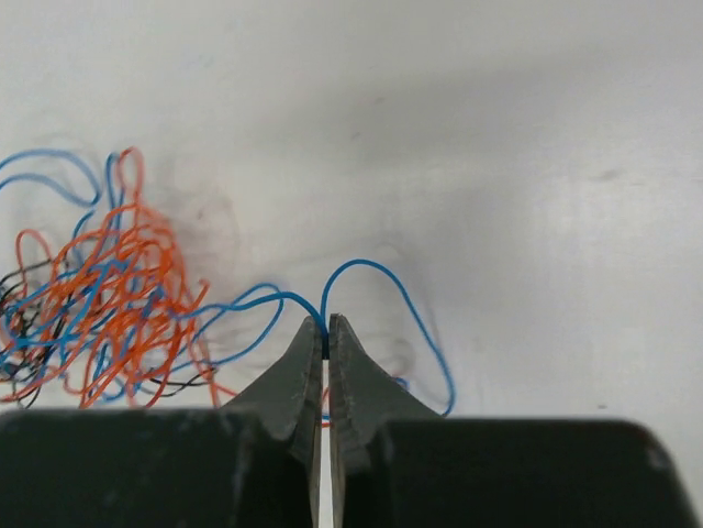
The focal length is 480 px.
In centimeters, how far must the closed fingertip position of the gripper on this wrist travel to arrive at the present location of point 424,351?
8.0

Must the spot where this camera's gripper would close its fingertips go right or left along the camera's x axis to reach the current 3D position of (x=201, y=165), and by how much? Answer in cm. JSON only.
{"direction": "left", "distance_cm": 6.4}

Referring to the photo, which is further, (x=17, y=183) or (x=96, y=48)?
(x=17, y=183)

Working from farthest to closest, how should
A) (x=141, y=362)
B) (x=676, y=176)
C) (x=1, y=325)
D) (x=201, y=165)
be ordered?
(x=1, y=325), (x=141, y=362), (x=201, y=165), (x=676, y=176)

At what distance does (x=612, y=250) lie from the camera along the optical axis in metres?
0.188

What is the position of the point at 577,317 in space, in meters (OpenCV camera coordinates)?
(0.090, 0.021, 0.195)

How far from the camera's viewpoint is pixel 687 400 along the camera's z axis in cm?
19.1

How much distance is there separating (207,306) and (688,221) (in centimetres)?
21.0

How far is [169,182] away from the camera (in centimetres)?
23.3

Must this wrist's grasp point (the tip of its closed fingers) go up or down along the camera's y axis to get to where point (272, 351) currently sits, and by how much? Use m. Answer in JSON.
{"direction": "down", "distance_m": 0.026}

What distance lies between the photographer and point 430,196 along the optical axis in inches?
7.94

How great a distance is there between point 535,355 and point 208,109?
0.184 meters

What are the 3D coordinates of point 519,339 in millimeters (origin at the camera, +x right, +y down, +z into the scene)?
(70, 31, 203)

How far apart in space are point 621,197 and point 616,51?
53 millimetres

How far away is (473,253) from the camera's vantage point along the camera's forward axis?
20.1 cm

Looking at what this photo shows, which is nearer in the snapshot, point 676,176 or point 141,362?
point 676,176

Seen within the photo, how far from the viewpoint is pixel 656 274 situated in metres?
0.185

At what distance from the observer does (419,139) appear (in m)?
0.198

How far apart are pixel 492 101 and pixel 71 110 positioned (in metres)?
0.209

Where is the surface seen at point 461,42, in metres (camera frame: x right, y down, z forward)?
(0.043, -0.087, 0.188)

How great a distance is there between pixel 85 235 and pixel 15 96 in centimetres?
8.5

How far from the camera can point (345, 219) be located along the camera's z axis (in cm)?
21.3

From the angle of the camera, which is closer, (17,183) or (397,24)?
(397,24)

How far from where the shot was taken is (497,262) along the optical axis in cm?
19.9

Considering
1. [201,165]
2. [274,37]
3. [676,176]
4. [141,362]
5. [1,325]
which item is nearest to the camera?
[676,176]

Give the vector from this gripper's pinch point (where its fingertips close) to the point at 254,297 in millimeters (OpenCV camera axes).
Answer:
(-39, -1, 82)

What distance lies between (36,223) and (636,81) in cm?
29.8
